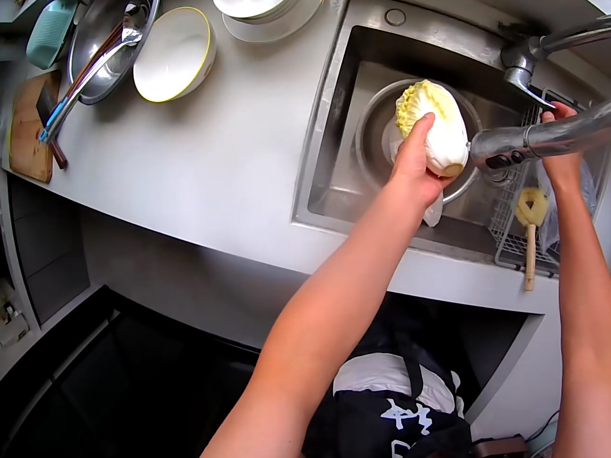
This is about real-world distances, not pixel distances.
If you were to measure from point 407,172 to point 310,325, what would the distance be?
218mm

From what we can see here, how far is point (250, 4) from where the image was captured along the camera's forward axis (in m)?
0.32

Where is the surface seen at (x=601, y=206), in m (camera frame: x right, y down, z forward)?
(0.646, -0.052, 0.388)

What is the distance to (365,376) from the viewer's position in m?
0.43

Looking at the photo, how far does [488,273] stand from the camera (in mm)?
491

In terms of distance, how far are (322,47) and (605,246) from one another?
77.4 centimetres

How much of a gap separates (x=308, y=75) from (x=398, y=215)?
0.30 metres

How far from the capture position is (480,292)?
49.2cm

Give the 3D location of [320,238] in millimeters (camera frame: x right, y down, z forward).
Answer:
(27, 18, 532)

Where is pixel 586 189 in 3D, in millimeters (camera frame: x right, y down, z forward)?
(586, -87, 393)

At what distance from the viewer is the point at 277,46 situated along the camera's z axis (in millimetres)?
438

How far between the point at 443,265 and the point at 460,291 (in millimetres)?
68

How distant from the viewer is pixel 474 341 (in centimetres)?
94.7

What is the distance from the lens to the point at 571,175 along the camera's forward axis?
0.855ft

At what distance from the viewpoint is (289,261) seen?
1.825 ft

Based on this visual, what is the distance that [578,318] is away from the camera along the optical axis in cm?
20.9
